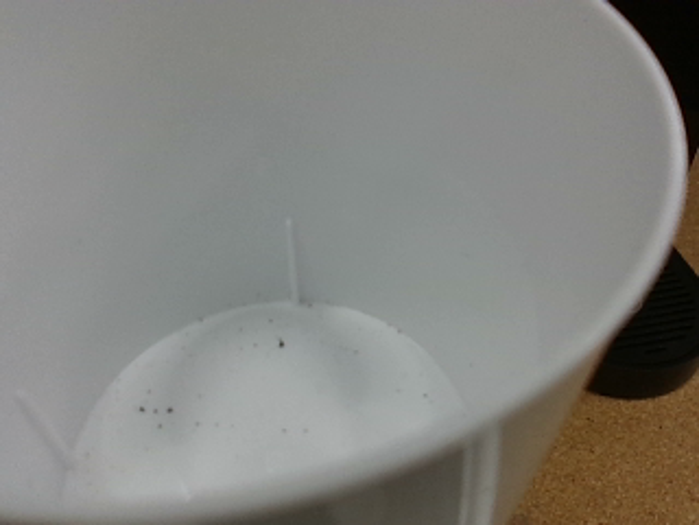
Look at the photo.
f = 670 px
Where along the depth axis is pixel (665, 414), counting from the camera?
The estimated depth of pixel (665, 414) from the camera is 15.9 inches.
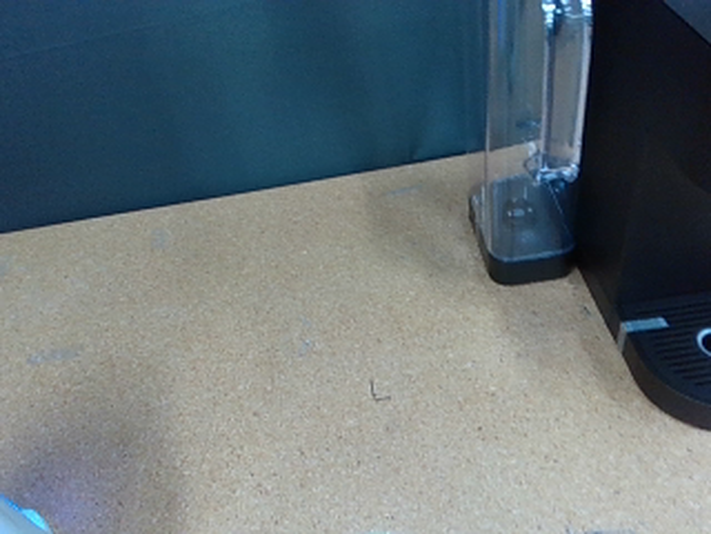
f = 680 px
Where along the depth axis is pixel (307, 388), counting from the camera?
The estimated depth of pixel (307, 388) from the camera is 21.8 inches.
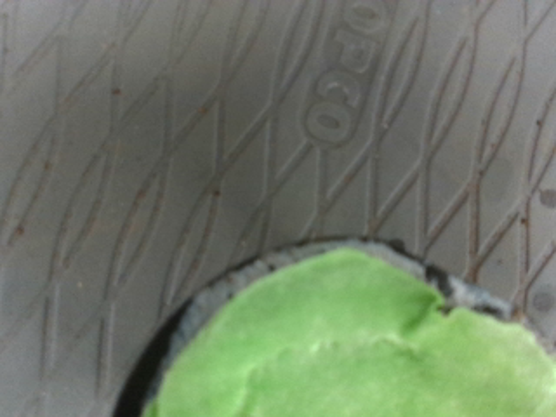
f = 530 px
Where along the depth axis is pixel (139, 26), counting from the camera?
The estimated depth of pixel (139, 26) from the camera is 3.8 inches.
